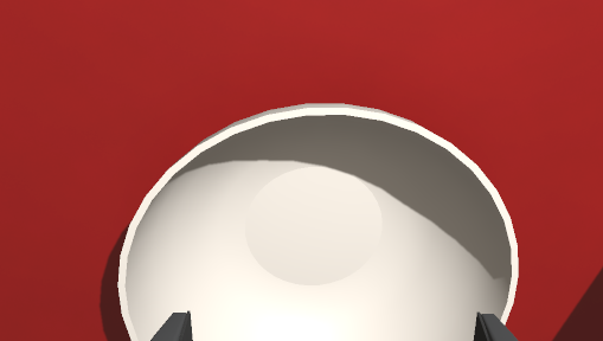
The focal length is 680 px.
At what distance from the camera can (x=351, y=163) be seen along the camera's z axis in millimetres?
332

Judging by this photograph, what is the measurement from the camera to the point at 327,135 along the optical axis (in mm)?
317

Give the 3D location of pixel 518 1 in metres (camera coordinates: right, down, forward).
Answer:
(0.099, -0.077, 0.306)

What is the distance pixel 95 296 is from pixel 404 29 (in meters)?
0.213

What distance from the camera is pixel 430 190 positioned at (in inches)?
12.83

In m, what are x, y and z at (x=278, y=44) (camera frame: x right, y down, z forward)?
(-0.010, -0.058, 0.310)

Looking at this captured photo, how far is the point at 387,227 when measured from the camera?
35.0 cm

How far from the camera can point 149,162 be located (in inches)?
13.09

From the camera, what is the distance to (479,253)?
0.320 m

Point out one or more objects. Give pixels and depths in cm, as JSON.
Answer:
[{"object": "bowl", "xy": [320, 268], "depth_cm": 35.9}]

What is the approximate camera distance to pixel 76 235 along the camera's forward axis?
0.348 m

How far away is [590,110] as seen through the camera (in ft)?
1.086
